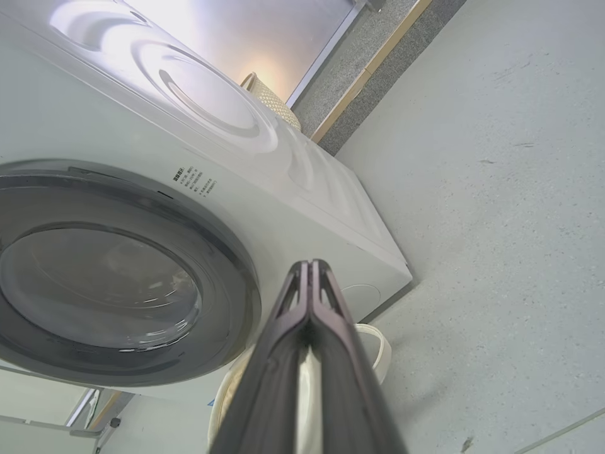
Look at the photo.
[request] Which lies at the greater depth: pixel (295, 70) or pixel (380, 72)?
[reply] pixel (295, 70)
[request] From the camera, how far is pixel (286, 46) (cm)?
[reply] 119.3 cm
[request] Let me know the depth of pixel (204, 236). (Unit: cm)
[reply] 40.9 cm
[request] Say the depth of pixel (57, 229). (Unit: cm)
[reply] 43.7 cm
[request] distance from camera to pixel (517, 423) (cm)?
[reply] 37.9 cm
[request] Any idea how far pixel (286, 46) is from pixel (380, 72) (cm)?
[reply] 43.6 cm
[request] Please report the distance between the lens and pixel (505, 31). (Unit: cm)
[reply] 70.5 cm
